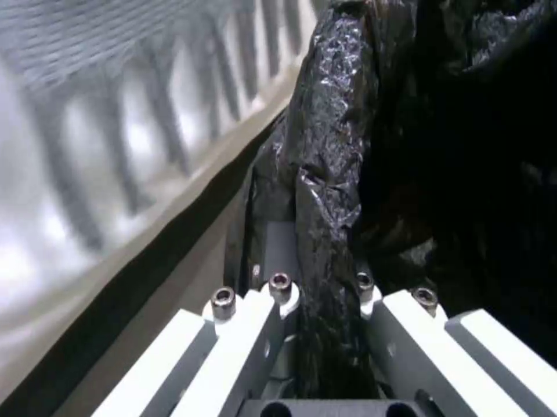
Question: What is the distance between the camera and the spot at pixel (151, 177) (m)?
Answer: Roughly 0.251 m.

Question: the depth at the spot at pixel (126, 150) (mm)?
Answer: Its depth is about 229 mm.

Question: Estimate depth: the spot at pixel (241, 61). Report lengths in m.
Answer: The camera is 0.331 m from the spot at pixel (241, 61).

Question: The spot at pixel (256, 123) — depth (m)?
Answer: I'd say 0.388 m.

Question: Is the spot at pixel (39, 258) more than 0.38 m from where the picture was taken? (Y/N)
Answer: N

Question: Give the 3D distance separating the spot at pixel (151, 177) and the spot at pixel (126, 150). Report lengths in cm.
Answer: About 2.8 cm apart.

